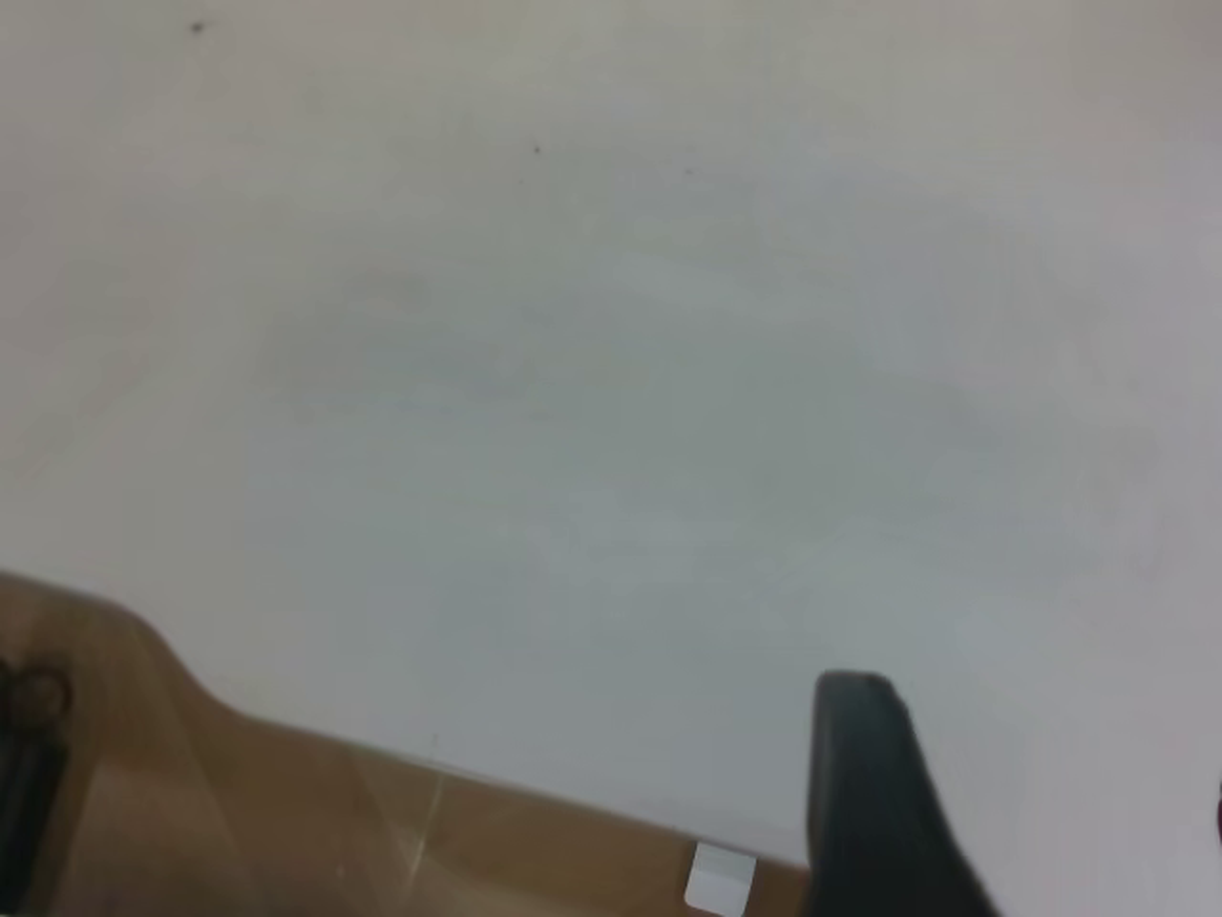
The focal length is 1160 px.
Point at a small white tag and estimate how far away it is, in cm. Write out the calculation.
Location: (724, 879)
Edges: (689, 872), (752, 887)
Apparent size = sqrt((752 - 689)^2 + (887 - 872)^2) = 65 px
True size ≈ 2.1 cm
Depth = focal length * true size / apparent size = 1160 * 2.1 / 65 = 37.5 cm
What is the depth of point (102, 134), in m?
0.48
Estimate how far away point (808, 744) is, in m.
0.41
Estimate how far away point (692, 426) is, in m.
0.45
